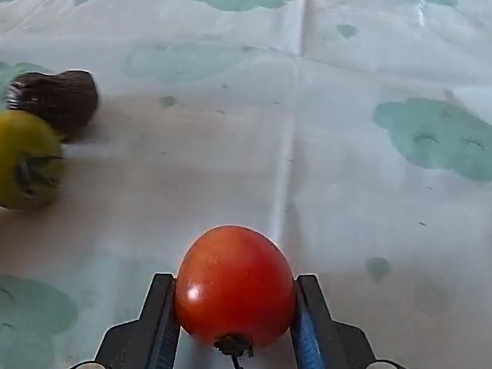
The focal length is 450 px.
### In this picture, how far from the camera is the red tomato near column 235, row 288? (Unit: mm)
101 millimetres

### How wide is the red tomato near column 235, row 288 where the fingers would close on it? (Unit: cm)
3.2 centimetres

